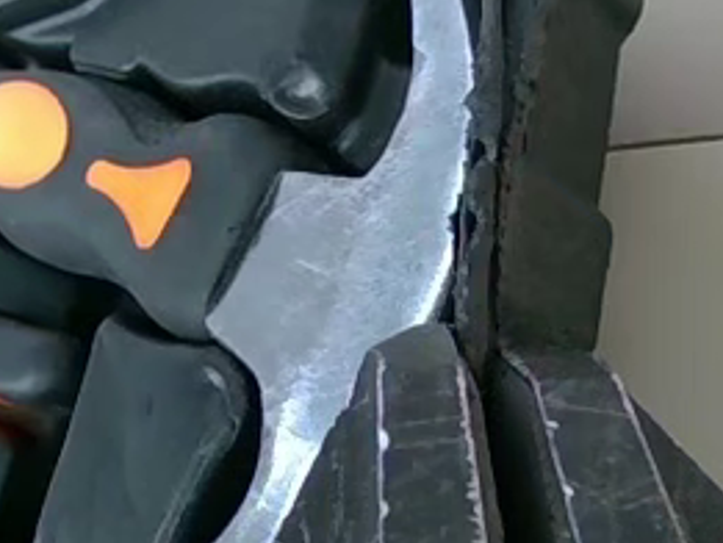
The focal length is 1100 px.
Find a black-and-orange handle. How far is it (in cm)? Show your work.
Location: (126, 195)
Opposite edges: (47, 262), (139, 94)
Size in pixels = sqrt((139 - 47)**2 + (262 - 94)**2) = 192 px
Real size ~ 2.8 cm
Distance = focal length * real size / size in pixels = 1100 * 2.8 / 192 = 16.0 cm
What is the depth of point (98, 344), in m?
0.145
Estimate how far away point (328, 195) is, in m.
0.129
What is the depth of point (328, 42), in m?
0.141
